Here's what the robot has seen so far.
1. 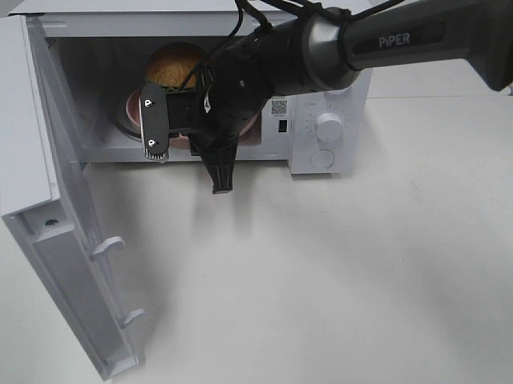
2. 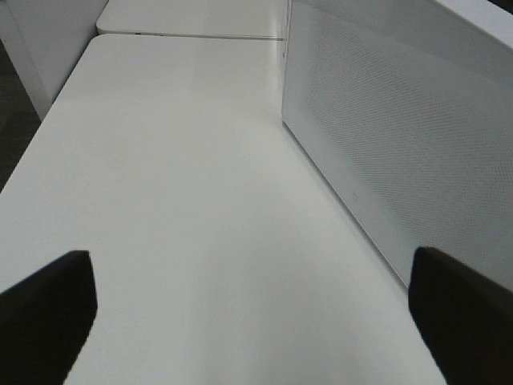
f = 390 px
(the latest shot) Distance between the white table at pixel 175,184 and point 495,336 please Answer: 42.4 cm.
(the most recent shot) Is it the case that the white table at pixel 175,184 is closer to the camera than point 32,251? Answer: No.
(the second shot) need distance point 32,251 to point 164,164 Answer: 17.2 cm.
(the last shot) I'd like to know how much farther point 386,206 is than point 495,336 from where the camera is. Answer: 29.3 cm.
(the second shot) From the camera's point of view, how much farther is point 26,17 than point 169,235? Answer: 8.9 cm.
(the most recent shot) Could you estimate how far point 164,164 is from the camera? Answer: 50.3 cm.
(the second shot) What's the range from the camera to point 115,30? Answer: 72.1 cm.
